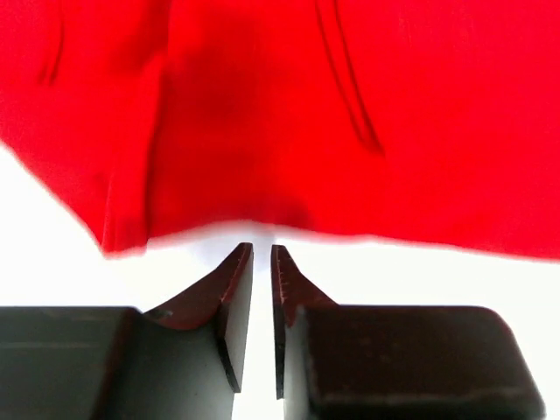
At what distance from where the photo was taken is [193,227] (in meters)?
0.147

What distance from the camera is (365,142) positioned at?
0.132 meters

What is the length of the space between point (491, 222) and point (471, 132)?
0.158 ft

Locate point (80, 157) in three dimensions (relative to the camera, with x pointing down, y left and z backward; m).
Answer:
(-0.021, 0.072, -0.128)

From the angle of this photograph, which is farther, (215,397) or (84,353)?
(215,397)

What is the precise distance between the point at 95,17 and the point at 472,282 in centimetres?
20.5

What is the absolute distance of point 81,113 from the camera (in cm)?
12.1

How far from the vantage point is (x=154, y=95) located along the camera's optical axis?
0.386 ft

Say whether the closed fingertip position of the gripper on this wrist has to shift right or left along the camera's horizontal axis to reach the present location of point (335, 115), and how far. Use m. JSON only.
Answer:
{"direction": "right", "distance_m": 0.028}

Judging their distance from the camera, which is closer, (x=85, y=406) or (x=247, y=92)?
(x=85, y=406)

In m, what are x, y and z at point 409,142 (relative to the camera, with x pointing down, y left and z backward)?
(-0.028, -0.053, -0.132)

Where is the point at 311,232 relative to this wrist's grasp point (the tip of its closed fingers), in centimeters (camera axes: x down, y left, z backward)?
(-0.8, -2.2, -0.7)

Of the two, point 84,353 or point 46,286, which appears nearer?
point 84,353

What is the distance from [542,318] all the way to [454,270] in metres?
0.081

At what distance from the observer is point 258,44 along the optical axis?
11.2 centimetres

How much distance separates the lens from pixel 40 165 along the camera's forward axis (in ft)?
0.425

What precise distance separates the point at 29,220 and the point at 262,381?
0.171 metres

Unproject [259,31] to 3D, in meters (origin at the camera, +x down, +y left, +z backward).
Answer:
(-0.058, 0.004, -0.110)

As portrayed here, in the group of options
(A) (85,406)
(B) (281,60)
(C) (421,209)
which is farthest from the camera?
(C) (421,209)

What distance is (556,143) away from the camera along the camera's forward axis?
0.136m

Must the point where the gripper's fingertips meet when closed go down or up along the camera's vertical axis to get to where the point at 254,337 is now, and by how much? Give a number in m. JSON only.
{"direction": "down", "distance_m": 0.057}

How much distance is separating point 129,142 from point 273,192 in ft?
0.188

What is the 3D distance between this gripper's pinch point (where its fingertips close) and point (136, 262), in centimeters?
6.3

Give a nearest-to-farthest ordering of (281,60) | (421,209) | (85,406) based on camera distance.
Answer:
(85,406), (281,60), (421,209)

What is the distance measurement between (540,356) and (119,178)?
28.1 cm

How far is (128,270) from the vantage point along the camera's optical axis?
167 mm

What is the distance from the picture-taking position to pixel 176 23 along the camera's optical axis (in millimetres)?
106
